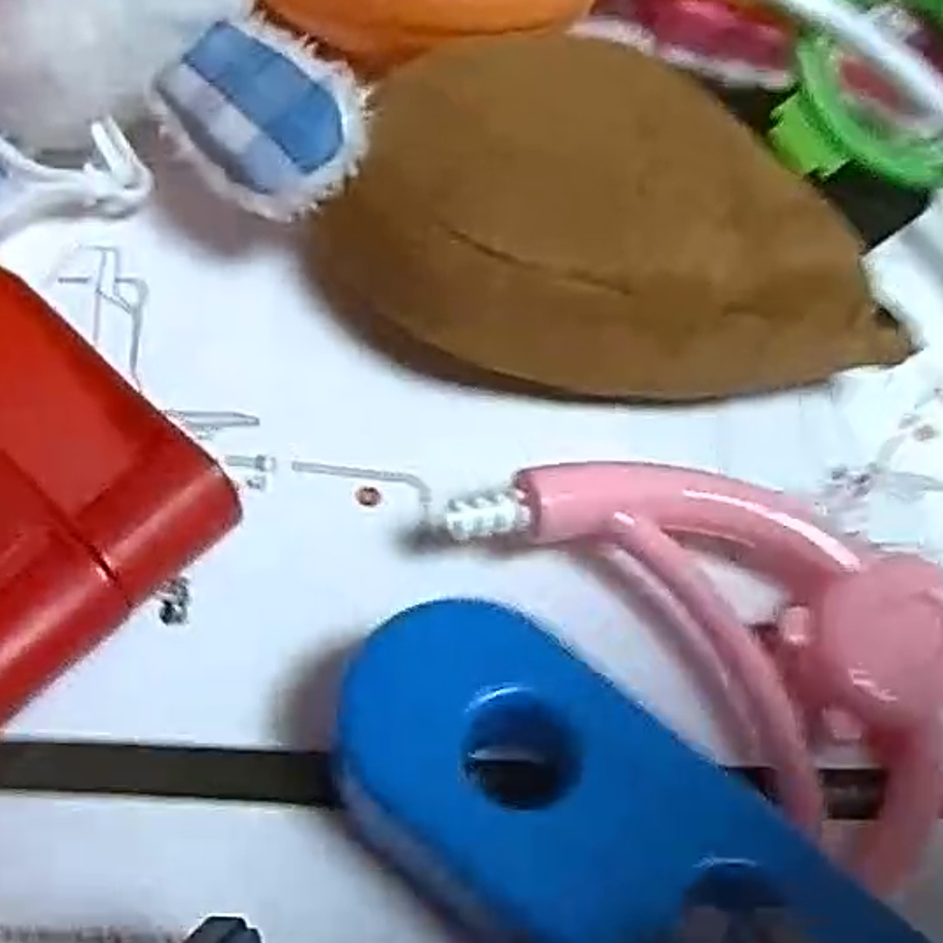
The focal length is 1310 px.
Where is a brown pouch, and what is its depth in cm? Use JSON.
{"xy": [558, 218], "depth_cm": 22.8}
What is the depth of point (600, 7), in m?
0.30
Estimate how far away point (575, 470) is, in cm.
22.5
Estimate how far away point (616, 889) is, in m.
0.17
